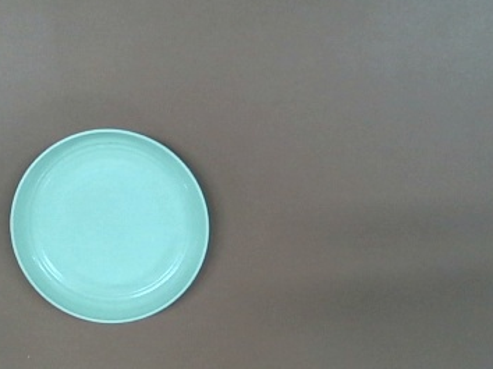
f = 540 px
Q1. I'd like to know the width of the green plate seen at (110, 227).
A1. 7.9 in.

